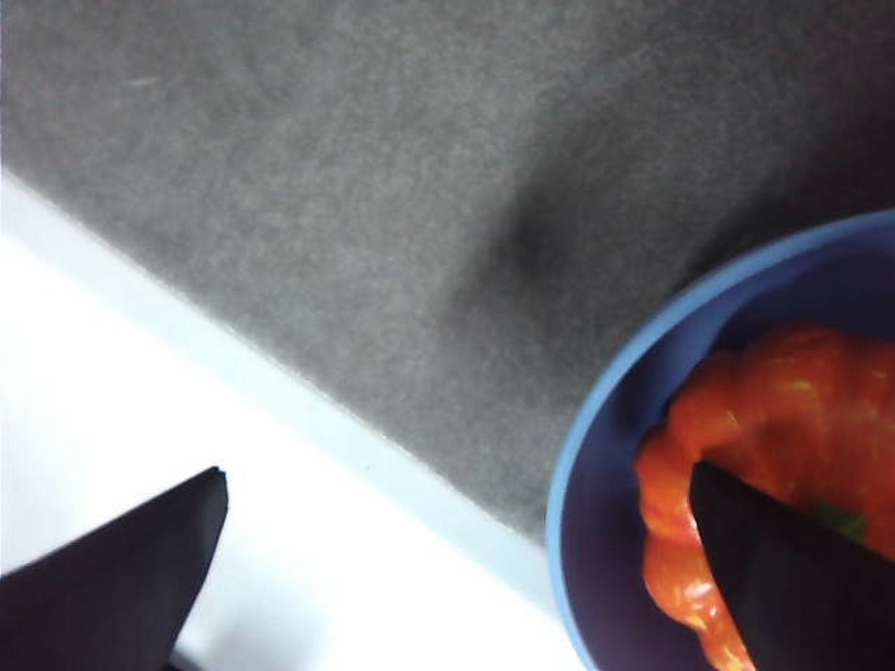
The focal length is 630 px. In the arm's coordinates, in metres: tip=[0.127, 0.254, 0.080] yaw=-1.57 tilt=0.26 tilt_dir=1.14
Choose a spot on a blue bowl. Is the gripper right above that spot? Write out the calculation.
Blue bowl: at (828, 273)
Going straight down, the gripper lands at: (511, 383)
Gap right in the image: about 0.074 m
Gap up in the image: about 0.037 m
Image right, in the arm's axes = (cos(yaw), sin(yaw)) = (cos(-1.57), sin(-1.57)) = (0.001, -1.000)
Image up, in the arm's axes = (-sin(yaw), cos(yaw)) = (1.000, 0.001)
Move = gap right * image right + gap up * image up = 0.074 * (0.001, -1.000) + 0.037 * (1.000, 0.001) = (0.037, -0.074) m
Goal = tip + move = (0.127, 0.254) + (0.037, -0.074) = (0.164, 0.180) m
Distance to move = sqrt(0.037^2 + (-0.074)^2) = 0.083 m
Lined up (within 0.02 m)? 0.083 >= 0.02, so no
